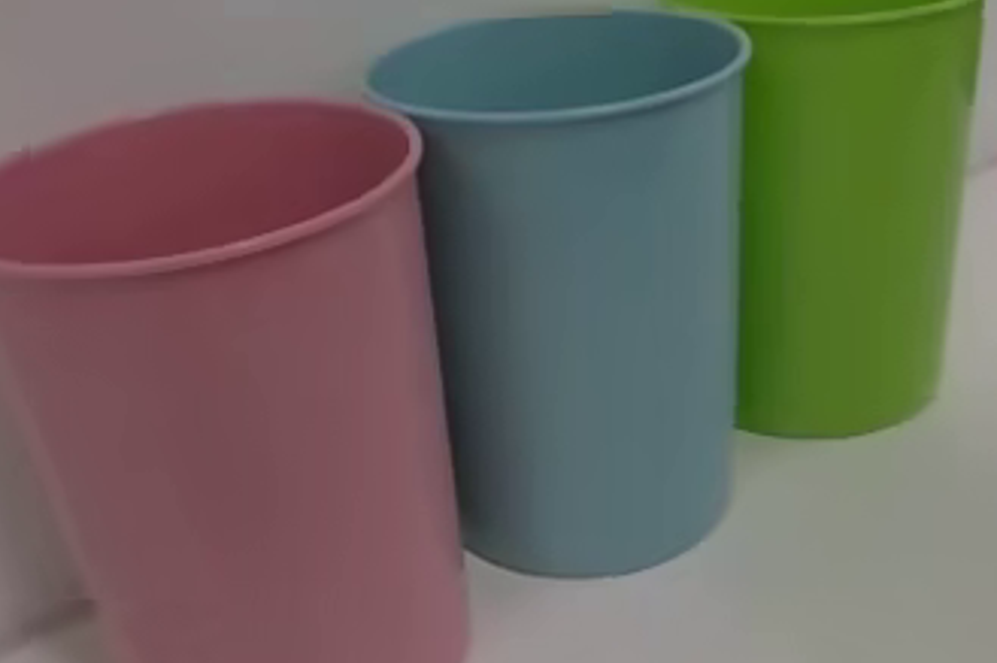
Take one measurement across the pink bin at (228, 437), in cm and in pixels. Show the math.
Physical span ≈ 14.4 cm
Opposite edges: (38, 463), (445, 420)
Span in the image = sqrt((445 - 38)^2 + (463 - 420)^2) = 409 px
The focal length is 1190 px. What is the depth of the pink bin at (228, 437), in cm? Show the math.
Distance from the camera = focal length * physical span / span in the image = 1190 * 14.4 / 409 = 41.9 cm
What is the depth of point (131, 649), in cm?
44.7
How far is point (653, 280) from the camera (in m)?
0.482
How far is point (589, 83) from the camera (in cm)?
57.4
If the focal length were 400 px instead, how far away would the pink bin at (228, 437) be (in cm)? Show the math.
Distance from the camera = focal length * physical span / span in the image = 400 * 14.4 / 409 = 14.1 cm
